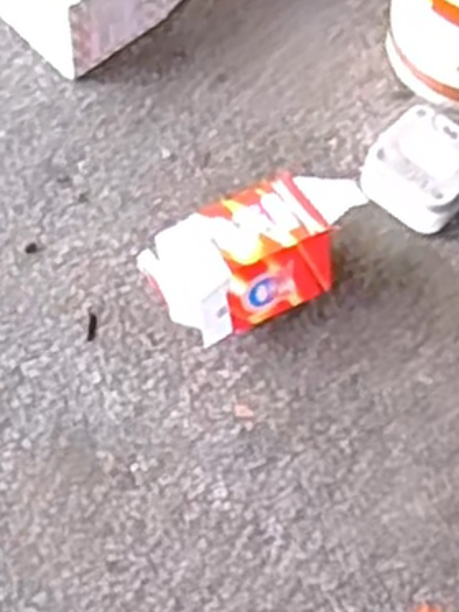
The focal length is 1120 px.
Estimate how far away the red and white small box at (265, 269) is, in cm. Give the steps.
Endpoints: (159, 297), (365, 197)
Physical size: about 16.0 cm
Size in pixels = sqrt((365 - 159)^2 + (297 - 197)^2) = 229 px
Depth = focal length * physical size / size in pixels = 1120 * 16.0 / 229 = 78.3 cm
